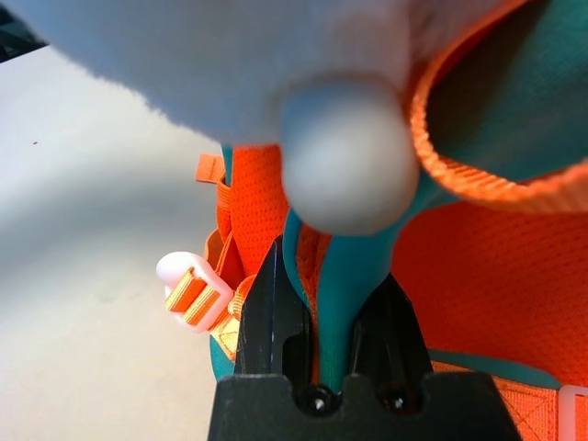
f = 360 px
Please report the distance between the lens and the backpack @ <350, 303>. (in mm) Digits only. 80
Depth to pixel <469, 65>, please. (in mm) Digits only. 57
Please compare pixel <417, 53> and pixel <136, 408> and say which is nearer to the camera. pixel <417, 53>
